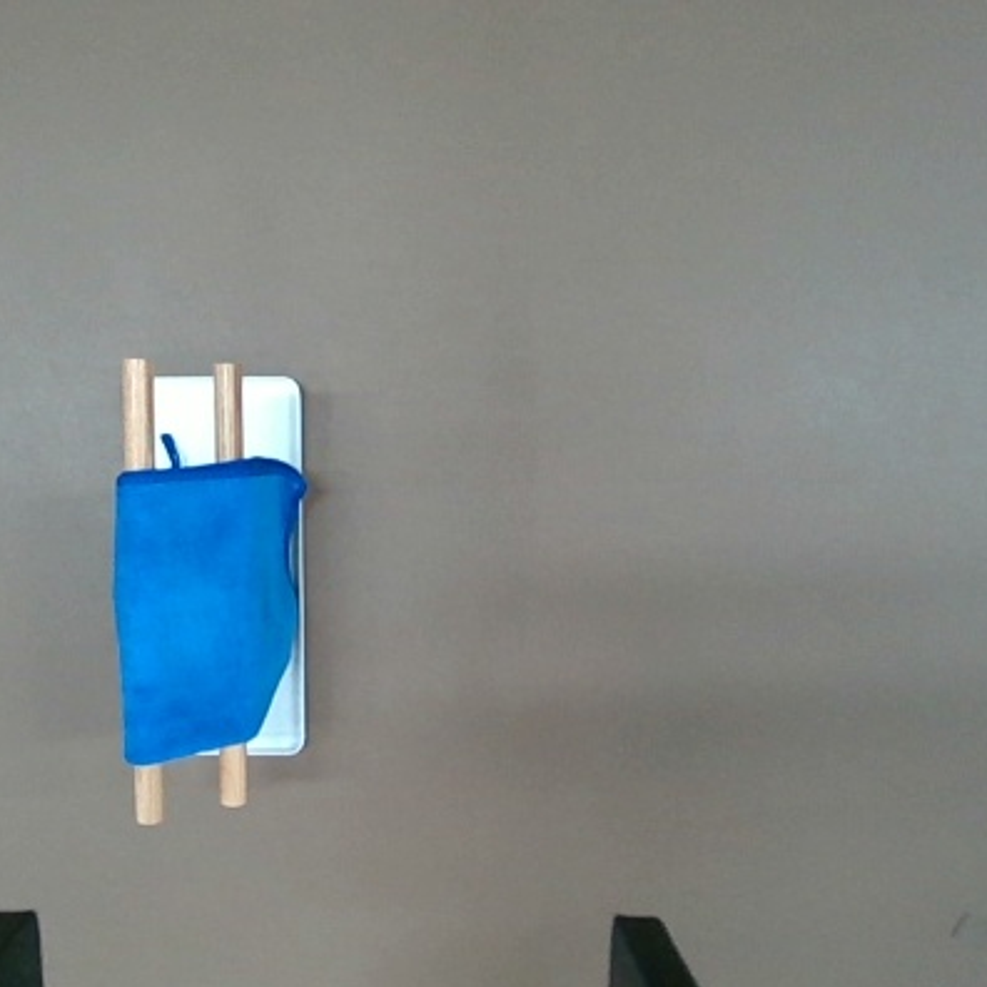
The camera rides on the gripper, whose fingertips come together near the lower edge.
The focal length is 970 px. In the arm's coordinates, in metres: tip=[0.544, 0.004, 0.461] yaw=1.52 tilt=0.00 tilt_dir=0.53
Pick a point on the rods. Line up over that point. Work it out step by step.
Rods: pixel (143, 793)
Going straight down, the gripper lands at: (371, 641)
Error right in the picture ≈ -0.122 m
Error up in the picture ≈ -0.065 m
Picture right, in the arm's axes = (cos(yaw), sin(yaw)) = (cos(1.52), sin(1.52)) = (0.051, 0.999)
Picture up, in the arm's axes = (-sin(yaw), cos(yaw)) = (-0.999, 0.051)
Move = error right × picture right + error up × picture up = -0.122 × (0.051, 0.999) + (-0.065) × (-0.999, 0.051) = (0.059, -0.125) m
Target = tip + move = (0.544, 0.004) + (0.059, -0.125) = (0.603, -0.121) m
Distance to move = √(0.059² + (-0.125)²) = 0.138 m
Lined up before the move (within 0.02 m)? 0.138 ≥ 0.02, so no
